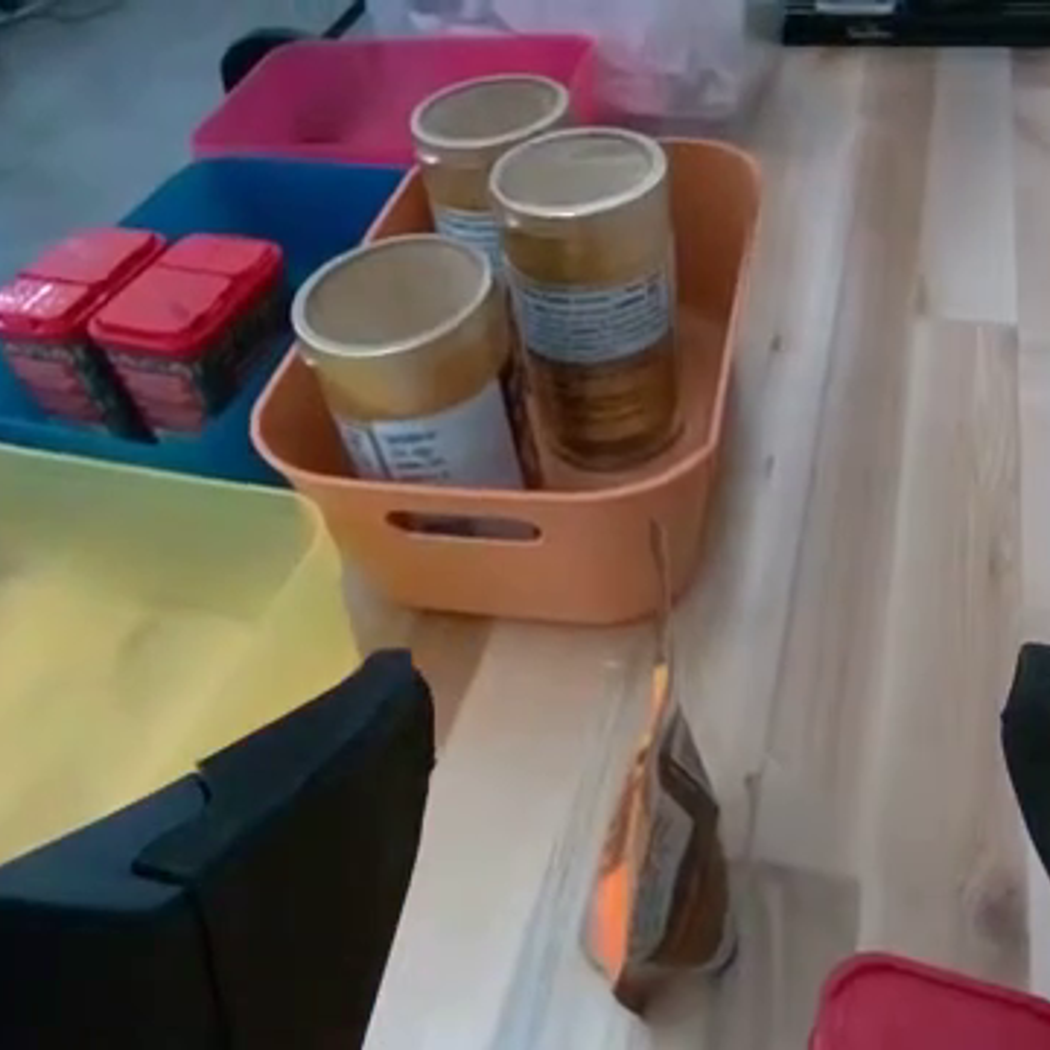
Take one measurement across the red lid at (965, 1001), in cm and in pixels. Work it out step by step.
Real span ~ 3.9 cm
Edge pixels: (823, 1001), (1045, 1001)
Span in the image = 1045 - 823 = 222 px
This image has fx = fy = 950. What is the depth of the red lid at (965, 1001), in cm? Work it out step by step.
Distance from the camera = focal length * real span / span in the image = 950 * 3.9 / 222 = 16.7 cm
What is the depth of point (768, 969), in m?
0.250
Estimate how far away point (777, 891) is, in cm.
26.4
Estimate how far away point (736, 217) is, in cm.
38.9
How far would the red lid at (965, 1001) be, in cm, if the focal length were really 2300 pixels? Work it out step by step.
Distance from the camera = focal length * real span / span in the image = 2300 * 3.9 / 222 = 40.4 cm
